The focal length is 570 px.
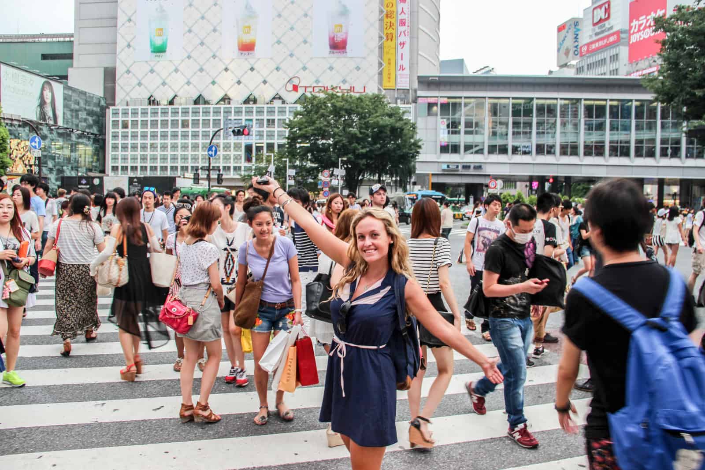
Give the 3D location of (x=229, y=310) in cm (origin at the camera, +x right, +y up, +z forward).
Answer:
(-126, -77, 582)

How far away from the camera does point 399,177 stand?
138ft

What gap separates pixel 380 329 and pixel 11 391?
4318mm

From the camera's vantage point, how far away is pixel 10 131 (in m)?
57.9

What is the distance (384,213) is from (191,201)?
13517 mm

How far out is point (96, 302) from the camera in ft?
22.1

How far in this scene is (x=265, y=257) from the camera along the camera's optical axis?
477cm

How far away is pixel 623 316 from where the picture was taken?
6.59ft

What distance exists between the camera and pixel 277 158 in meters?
57.5

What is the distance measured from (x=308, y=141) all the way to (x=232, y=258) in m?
32.9

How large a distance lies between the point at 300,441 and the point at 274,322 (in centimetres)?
100

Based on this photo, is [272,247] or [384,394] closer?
[384,394]

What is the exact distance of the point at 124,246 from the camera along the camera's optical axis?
5.82 metres

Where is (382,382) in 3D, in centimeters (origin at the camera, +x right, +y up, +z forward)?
(15, -72, 277)

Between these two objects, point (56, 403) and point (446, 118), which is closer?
point (56, 403)

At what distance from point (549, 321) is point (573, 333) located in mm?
6825

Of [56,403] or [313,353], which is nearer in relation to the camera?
[313,353]

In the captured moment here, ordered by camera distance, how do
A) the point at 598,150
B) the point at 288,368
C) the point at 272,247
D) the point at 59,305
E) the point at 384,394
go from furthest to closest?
the point at 598,150 → the point at 59,305 → the point at 272,247 → the point at 288,368 → the point at 384,394

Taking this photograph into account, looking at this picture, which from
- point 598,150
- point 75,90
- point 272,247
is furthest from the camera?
point 75,90

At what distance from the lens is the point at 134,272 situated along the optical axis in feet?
19.1

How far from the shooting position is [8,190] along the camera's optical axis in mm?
22828

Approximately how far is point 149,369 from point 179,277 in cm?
184

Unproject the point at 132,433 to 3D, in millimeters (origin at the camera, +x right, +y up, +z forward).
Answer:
(-1705, -1543, 4402)
